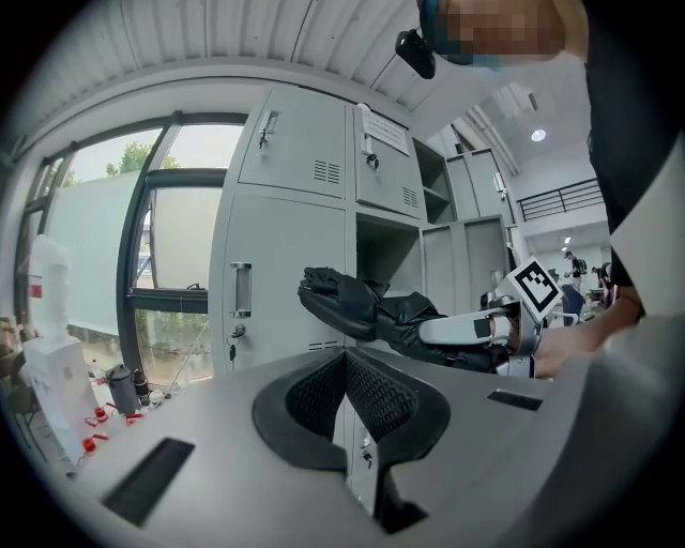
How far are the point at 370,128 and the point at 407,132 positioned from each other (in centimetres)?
23.8

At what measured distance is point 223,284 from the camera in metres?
0.271

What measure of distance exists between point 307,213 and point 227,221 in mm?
174

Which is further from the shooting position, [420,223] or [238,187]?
[420,223]

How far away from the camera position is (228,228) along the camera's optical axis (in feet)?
0.923

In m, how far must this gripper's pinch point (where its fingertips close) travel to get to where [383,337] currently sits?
0.115

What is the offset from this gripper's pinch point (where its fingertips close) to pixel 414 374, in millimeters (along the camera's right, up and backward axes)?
(25, 6, 46)

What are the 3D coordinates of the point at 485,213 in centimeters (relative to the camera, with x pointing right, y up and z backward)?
(63.2, 26.3, -55.9)

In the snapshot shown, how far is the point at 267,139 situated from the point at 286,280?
0.363 metres

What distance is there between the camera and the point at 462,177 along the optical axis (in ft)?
2.038

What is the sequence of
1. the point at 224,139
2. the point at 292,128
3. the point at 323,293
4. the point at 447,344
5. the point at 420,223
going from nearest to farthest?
the point at 447,344 < the point at 323,293 < the point at 292,128 < the point at 420,223 < the point at 224,139

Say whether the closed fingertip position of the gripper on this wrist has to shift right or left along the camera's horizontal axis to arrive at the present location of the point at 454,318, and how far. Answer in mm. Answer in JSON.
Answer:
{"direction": "right", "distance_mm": 118}

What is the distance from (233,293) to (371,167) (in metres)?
0.490

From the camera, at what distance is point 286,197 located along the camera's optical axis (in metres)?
0.335

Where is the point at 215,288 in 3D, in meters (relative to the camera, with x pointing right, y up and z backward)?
(-0.246, -0.031, -0.264)

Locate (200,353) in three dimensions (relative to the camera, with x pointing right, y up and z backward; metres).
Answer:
(-1.003, -0.574, -0.846)

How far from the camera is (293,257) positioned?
1.096ft

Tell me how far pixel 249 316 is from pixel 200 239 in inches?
42.14

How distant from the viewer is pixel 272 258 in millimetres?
316

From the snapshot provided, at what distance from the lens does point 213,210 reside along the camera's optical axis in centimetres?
92.7

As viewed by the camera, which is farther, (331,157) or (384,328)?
(331,157)

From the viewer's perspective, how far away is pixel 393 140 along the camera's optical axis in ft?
1.623

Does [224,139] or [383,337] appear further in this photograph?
[224,139]

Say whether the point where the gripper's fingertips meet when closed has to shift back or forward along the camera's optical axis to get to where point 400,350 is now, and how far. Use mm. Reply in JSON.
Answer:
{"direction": "forward", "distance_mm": 90}

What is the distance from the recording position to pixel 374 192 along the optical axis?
42.5 centimetres

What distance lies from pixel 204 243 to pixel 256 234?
1008 millimetres

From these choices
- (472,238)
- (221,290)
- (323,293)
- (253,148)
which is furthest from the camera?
(472,238)
